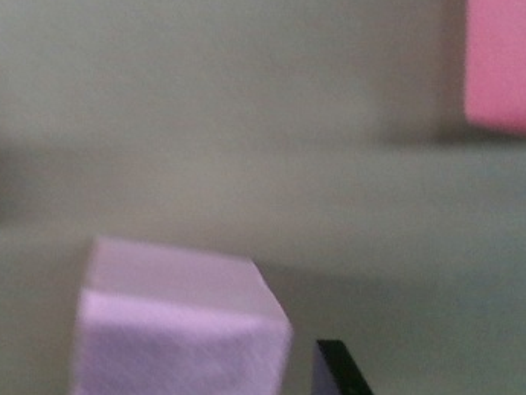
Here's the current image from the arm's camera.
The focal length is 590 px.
[request] How far does the pale pink block at (173, 372) sit to either side of the jaws? I need it in centimetres. No need to be exact. Leave out the unit. Positive means right.
[reply] +1
[request] What's the distance from my viewpoint to the pale pink block at (173, 372)? I need it in centimetres. No need to be exact. Leave out the unit.
[reply] 17
